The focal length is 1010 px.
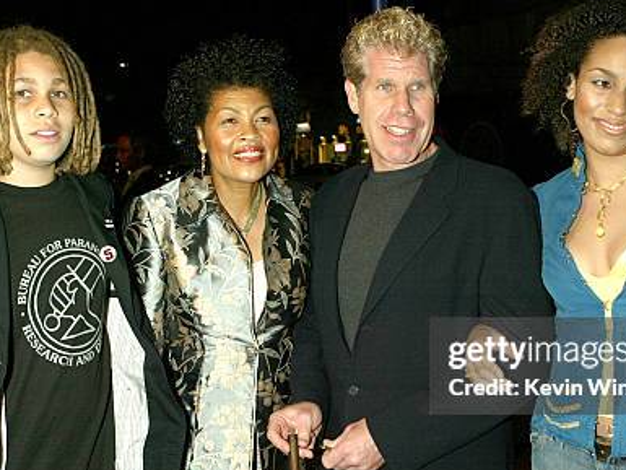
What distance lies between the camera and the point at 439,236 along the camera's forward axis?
276 cm

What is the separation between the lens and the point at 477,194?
2777 millimetres

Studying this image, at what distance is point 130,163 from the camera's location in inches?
586

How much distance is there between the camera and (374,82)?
119 inches

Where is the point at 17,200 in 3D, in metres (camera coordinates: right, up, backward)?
(-0.82, 0.09, -2.84)

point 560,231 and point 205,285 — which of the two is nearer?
point 560,231

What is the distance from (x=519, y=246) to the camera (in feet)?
9.01

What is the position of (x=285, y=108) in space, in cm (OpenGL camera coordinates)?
(-11, 48, -387)

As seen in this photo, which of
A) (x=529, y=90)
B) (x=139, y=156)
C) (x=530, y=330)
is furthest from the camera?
(x=139, y=156)

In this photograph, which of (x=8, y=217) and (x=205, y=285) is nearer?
(x=8, y=217)

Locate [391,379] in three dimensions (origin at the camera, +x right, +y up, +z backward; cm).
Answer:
(22, -40, -279)

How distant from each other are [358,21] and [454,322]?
102cm

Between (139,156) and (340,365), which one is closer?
(340,365)

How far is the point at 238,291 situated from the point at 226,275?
0.07 m

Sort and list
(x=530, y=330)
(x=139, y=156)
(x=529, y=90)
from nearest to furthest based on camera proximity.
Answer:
(x=530, y=330) → (x=529, y=90) → (x=139, y=156)

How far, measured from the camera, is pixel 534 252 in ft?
9.07

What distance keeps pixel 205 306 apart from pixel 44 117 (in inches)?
32.8

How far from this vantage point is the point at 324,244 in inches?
120

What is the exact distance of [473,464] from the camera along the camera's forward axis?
2786mm

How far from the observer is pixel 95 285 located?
9.43ft

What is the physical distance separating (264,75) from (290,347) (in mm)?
984

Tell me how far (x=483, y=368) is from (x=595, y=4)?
1121 mm

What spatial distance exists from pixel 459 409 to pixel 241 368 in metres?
0.86
